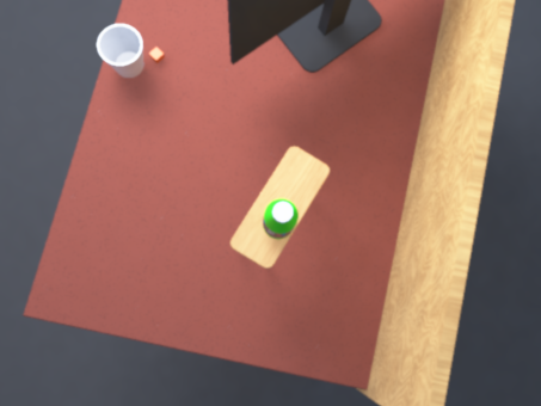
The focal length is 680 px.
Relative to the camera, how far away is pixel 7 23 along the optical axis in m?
2.250

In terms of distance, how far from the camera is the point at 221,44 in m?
1.492

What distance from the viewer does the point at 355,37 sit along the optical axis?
1.496 m

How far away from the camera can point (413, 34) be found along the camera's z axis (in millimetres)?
1514

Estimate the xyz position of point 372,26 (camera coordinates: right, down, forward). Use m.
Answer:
(0.228, -0.396, 1.502)

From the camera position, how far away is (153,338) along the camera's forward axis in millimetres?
1392

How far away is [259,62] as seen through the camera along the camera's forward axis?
1489 millimetres

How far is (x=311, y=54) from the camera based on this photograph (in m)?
1.486

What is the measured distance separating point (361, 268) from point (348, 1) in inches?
21.87

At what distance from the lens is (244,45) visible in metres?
1.295

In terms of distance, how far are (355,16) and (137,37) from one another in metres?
0.478

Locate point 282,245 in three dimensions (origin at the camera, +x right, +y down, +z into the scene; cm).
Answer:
(2.2, 7.3, 117.8)
